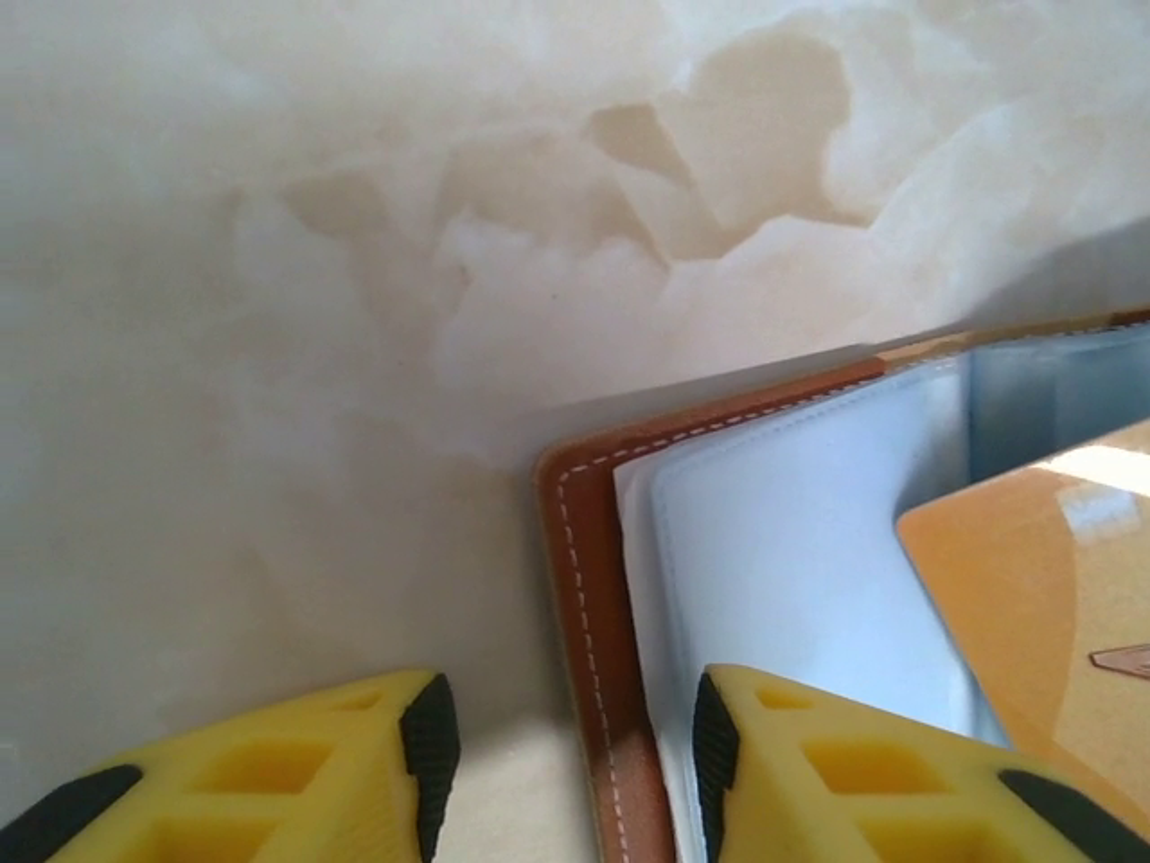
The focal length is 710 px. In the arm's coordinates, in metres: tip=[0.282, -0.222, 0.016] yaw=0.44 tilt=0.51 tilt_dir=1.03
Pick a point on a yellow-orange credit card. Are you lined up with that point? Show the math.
Yellow-orange credit card: pixel (1032, 558)
Going straight down, the gripper lands at: (563, 688)
Offset right in the image ≈ 0.066 m
Offset up in the image ≈ 0.015 m
Image right, in the arm's axes = (cos(yaw), sin(yaw)) = (cos(0.44), sin(0.44)) = (0.905, 0.426)
Image up, in the arm's axes = (-sin(yaw), cos(yaw)) = (-0.426, 0.905)
Move = offset right × image right + offset up × image up = 0.066 × (0.905, 0.426) + 0.015 × (-0.426, 0.905) = (0.053, 0.042) m
Goal = tip + move = (0.282, -0.222) + (0.053, 0.042) = (0.335, -0.180) m
Distance to move = √(0.053² + 0.042²) = 0.068 m
Lined up (within 0.02 m)? 0.068 ≥ 0.02, so no
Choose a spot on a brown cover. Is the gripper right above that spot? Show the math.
Brown cover: pixel (577, 471)
Going straight down, the gripper lands at: (563, 688)
Offset right in the image ≈ 0.002 m
Offset up in the image ≈ 0.030 m
Image right, in the arm's axes = (cos(yaw), sin(yaw)) = (cos(0.44), sin(0.44)) = (0.905, 0.426)
Image up, in the arm's axes = (-sin(yaw), cos(yaw)) = (-0.426, 0.905)
Move = offset right × image right + offset up × image up = 0.002 × (0.905, 0.426) + 0.030 × (-0.426, 0.905) = (-0.011, 0.028) m
Goal = tip + move = (0.282, -0.222) + (-0.011, 0.028) = (0.271, -0.194) m
Distance to move = √((-0.011)² + 0.028²) = 0.030 m
Lined up (within 0.02 m)? 0.030 ≥ 0.02, so no
